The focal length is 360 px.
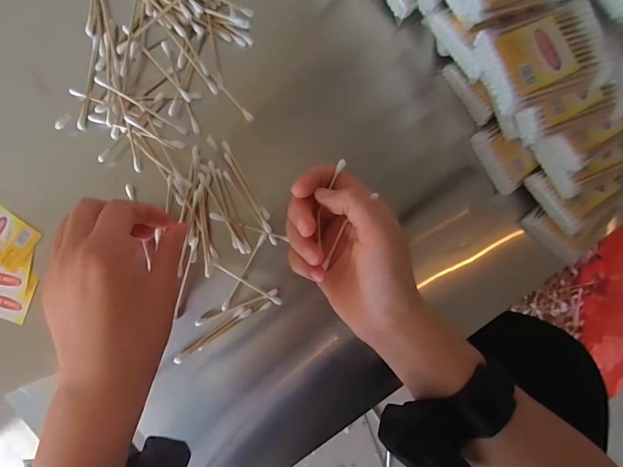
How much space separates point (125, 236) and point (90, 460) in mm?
129

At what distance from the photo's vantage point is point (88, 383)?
19.8 cm

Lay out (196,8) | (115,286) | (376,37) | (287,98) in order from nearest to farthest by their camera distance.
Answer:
1. (115,286)
2. (196,8)
3. (376,37)
4. (287,98)

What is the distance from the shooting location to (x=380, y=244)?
223 millimetres

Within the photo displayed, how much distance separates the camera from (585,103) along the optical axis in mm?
247

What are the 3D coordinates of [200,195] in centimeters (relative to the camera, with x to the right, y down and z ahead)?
(-8.8, -2.9, 28.6)

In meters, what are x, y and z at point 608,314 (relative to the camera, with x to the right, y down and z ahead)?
(0.508, 0.140, 0.601)

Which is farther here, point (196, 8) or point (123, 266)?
point (196, 8)

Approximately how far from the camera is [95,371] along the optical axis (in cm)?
20.0

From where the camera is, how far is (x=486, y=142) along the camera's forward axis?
0.973 feet

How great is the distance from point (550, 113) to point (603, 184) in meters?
0.086

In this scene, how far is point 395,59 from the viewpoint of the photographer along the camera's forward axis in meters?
0.338

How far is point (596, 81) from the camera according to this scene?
0.779 feet

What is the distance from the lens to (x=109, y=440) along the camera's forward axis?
0.198 metres

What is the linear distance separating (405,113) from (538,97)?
15.4 centimetres

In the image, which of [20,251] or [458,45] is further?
[20,251]

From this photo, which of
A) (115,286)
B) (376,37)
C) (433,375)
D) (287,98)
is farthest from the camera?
(287,98)

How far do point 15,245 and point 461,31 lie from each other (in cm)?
36.8

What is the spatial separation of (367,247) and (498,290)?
0.538 feet

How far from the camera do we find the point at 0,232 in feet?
0.927

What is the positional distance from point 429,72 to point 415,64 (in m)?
0.016

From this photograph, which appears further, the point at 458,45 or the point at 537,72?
the point at 458,45

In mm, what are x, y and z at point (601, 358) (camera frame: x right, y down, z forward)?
(519, 225, 626)
